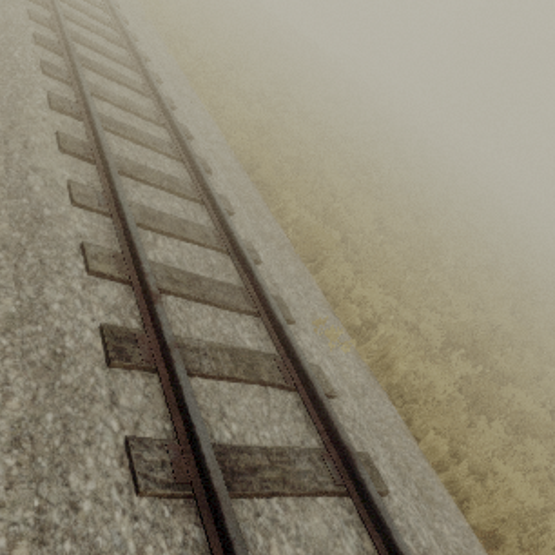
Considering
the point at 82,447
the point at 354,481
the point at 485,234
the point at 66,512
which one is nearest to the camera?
the point at 66,512

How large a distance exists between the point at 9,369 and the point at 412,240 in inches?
459

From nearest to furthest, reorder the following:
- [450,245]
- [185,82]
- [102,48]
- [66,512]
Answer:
[66,512]
[102,48]
[185,82]
[450,245]

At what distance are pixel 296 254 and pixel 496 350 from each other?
195 inches

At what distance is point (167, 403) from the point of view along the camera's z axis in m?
4.35

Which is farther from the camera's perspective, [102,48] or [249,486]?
[102,48]

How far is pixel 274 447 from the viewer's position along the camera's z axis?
4.72 metres

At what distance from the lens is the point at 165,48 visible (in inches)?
573

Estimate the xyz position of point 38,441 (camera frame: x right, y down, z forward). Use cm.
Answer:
(-152, 104, 368)

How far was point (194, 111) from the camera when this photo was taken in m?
11.5

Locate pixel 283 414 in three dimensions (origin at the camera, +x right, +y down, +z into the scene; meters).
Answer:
(0.05, 1.23, 5.24)

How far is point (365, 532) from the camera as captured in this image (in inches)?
184

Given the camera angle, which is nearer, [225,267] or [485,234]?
[225,267]

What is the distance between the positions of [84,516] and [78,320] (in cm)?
165

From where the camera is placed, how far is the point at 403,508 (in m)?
5.23

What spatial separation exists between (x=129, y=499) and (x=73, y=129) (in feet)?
16.7

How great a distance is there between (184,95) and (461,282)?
24.7ft

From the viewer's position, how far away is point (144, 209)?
654 cm

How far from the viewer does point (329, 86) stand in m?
28.6

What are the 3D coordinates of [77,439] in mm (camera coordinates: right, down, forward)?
(-1296, 1046, 3745)
